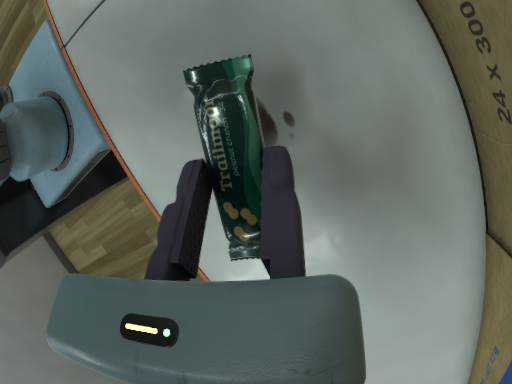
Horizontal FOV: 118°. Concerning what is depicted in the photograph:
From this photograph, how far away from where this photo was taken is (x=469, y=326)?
0.719 ft

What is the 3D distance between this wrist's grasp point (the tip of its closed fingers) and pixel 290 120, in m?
0.063

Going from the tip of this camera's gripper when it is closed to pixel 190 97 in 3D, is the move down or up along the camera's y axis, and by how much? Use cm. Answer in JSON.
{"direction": "up", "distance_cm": 5.5}

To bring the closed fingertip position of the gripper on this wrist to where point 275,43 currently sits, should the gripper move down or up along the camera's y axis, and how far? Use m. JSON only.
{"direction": "up", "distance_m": 0.086}

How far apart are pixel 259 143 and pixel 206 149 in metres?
0.025

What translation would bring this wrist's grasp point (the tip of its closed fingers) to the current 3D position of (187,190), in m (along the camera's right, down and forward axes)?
(-0.034, 0.014, -0.013)

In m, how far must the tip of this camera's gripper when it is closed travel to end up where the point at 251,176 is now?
0.010

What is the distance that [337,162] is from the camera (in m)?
0.174

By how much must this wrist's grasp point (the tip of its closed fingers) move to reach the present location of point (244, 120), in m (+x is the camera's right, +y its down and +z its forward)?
(-0.009, -0.017, -0.011)

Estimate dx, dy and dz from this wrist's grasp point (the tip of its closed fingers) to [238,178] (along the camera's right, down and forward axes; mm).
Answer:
(-13, 9, -1)

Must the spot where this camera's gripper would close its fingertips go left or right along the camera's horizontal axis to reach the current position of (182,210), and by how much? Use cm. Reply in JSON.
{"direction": "left", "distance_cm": 3.4}

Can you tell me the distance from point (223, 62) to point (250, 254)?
0.340 ft

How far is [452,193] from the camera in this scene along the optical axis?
166mm

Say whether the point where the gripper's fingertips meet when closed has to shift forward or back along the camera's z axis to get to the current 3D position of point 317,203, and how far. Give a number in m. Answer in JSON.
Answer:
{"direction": "forward", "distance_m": 0.069}

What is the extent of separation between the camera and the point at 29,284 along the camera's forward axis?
1236 millimetres

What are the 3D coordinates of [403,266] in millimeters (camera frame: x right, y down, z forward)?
(137, 69, 197)

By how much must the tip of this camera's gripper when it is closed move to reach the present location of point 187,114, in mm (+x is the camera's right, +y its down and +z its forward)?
(-56, -43, 58)

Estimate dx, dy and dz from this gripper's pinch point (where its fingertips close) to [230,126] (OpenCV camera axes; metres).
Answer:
(-0.016, -0.014, -0.010)

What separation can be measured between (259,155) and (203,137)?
0.028 metres

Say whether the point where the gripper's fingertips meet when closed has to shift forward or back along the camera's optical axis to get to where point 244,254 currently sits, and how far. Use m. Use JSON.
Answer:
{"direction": "forward", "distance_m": 0.024}
